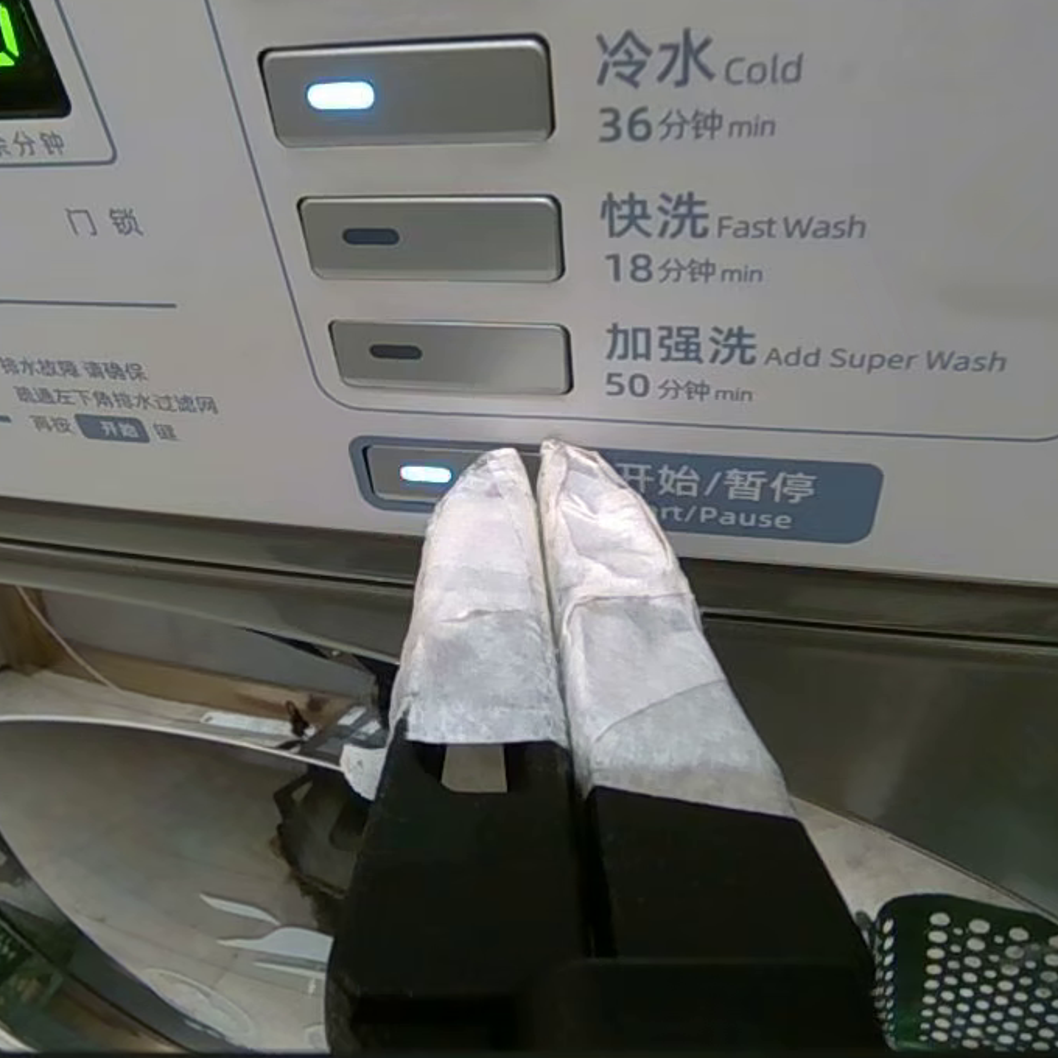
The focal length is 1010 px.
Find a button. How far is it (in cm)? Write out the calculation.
Location: (425, 89)
Endpoints: (269, 100), (549, 88)
Size in pixels = √((549 - 269)² + (100 - 88)²) = 280 px
Physical size ≈ 2.9 cm
Depth = focal length · physical size / size in pixels = 1010 · 2.9 / 280 = 10.5 cm
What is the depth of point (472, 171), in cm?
10.6
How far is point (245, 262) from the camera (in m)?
0.121
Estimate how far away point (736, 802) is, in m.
0.079
